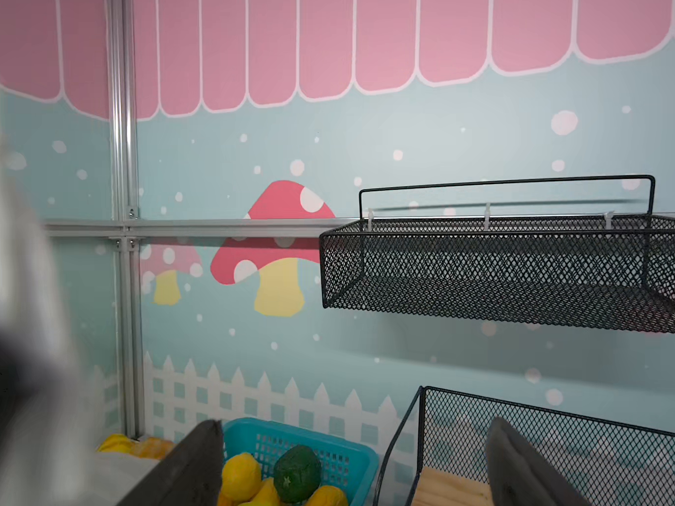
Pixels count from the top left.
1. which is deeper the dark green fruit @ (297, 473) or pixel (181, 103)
Pixel (181, 103).
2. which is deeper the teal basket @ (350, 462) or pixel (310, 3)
Pixel (310, 3).
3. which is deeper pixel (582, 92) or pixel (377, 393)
Pixel (377, 393).
